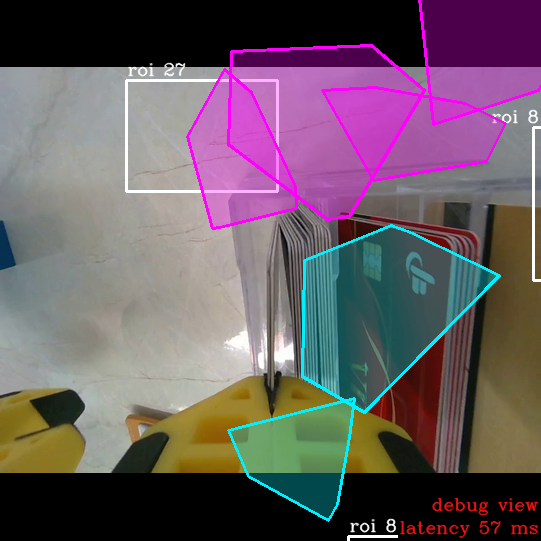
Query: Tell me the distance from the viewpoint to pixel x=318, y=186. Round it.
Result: 14 cm
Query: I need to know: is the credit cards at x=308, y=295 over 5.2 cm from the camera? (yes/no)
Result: Yes
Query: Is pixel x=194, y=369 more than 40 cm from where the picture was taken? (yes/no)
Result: No
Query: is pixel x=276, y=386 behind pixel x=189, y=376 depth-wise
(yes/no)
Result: No
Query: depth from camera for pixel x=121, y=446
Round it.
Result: 25 cm
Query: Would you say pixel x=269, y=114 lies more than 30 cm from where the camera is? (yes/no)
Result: No
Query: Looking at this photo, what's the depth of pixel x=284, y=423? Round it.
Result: 7 cm
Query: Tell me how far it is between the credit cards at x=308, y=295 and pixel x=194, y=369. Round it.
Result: 12 cm
